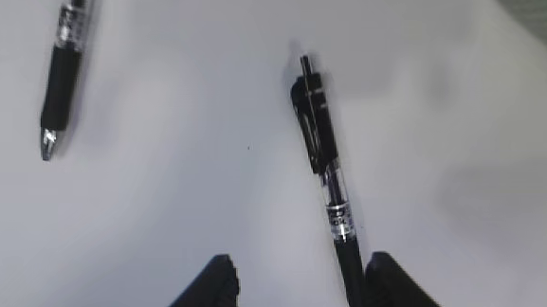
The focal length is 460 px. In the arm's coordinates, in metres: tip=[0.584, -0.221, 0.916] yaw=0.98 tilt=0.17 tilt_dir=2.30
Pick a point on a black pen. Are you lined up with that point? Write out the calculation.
Black pen: at (307, 93)
Going straight down, the gripper lands at: (283, 160)
Gap right in the picture ≈ 0.011 m
Gap up in the picture ≈ 0.034 m
Picture right, in the arm's axes = (cos(yaw), sin(yaw)) = (cos(0.98), sin(0.98)) = (0.557, 0.830)
Picture up, in the arm's axes = (-sin(yaw), cos(yaw)) = (-0.830, 0.557)
Move = gap right × picture right + gap up × picture up = 0.011 × (0.557, 0.830) + 0.034 × (-0.830, 0.557) = (-0.022, 0.028) m
Target = tip + move = (0.584, -0.221) + (-0.022, 0.028) = (0.562, -0.193) m
Length of the move = √((-0.022)² + 0.028²) = 0.036 m
Lined up (within 0.02 m)? 0.036 ≥ 0.02, so no
